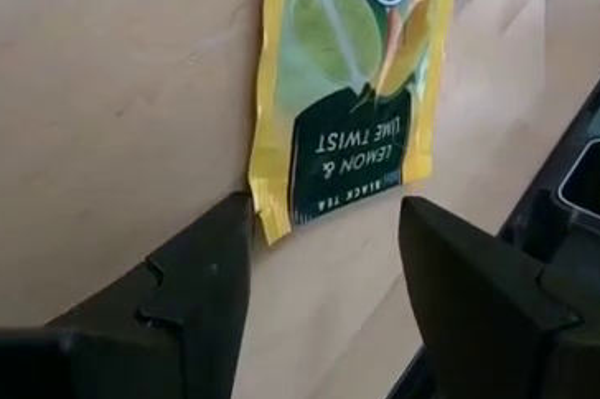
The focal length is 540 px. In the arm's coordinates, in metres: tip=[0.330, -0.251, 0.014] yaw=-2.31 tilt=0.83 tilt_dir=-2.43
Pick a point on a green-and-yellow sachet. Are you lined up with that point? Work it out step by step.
Green-and-yellow sachet: at (363, 76)
Spot straight below the gripper: (308, 209)
Error right in the image ≈ 0.016 m
Error up in the image ≈ 0.025 m
Image right, in the arm's axes = (cos(yaw), sin(yaw)) = (cos(-2.31), sin(-2.31)) = (-0.674, -0.739)
Image up, in the arm's axes = (-sin(yaw), cos(yaw)) = (0.739, -0.674)
Move = error right · image right + error up · image up = 0.016 · (-0.674, -0.739) + 0.025 · (0.739, -0.674) = (0.008, -0.029) m
Goal = tip + move = (0.330, -0.251) + (0.008, -0.029) = (0.338, -0.280) m
Length of the move = √(0.008² + (-0.029)²) = 0.030 m
Lined up (within 0.02 m)? 0.030 ≥ 0.02, so no
